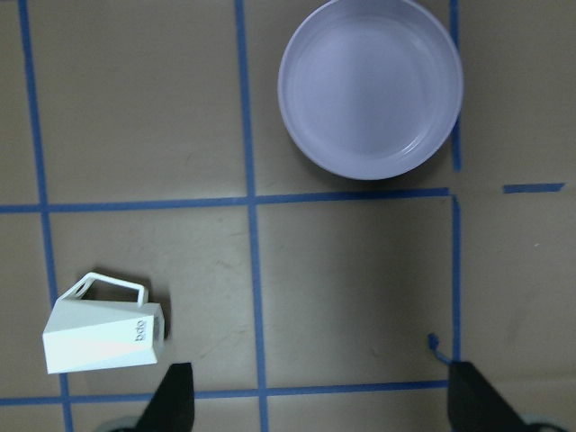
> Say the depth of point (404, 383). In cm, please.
51.7 centimeters
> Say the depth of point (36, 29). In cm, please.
45.8 centimeters
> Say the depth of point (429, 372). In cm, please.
51.6 centimeters
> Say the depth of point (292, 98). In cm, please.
46.1 centimeters
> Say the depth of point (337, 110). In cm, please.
47.1 centimeters
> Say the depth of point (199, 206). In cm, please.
48.5 centimeters
